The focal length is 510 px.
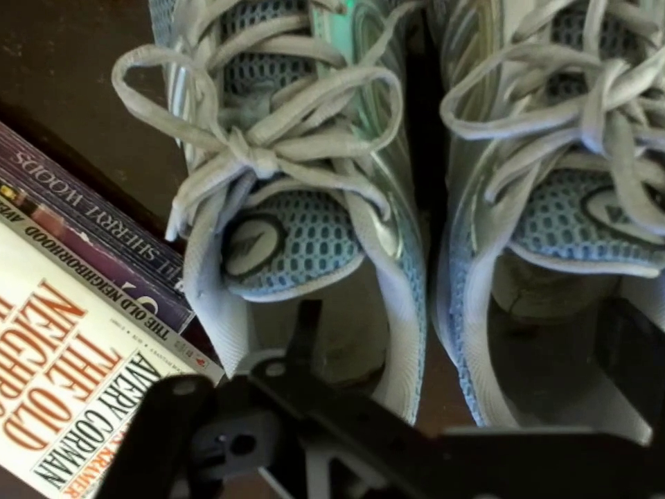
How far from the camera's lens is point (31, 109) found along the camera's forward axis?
25.5cm

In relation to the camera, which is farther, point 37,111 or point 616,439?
point 37,111

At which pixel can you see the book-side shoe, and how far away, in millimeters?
(299,243), 143 millimeters

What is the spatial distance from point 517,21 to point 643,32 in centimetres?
3.3

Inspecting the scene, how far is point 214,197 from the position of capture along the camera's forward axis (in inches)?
5.58

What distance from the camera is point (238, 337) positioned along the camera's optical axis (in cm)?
17.0

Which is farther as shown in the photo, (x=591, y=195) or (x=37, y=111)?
(x=37, y=111)

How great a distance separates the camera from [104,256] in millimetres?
245

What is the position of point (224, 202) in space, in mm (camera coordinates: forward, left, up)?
(144, 30, 13)

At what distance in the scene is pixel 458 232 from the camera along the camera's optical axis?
0.149 metres

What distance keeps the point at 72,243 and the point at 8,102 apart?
0.255ft

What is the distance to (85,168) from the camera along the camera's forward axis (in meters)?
0.260

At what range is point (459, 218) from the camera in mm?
147

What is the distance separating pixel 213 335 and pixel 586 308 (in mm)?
133

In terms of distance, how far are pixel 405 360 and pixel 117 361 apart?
13.9cm

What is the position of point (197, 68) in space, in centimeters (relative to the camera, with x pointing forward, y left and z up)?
(14.6, 3.8, 5.1)

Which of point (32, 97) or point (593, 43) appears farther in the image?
point (32, 97)

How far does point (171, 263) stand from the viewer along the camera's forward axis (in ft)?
0.846
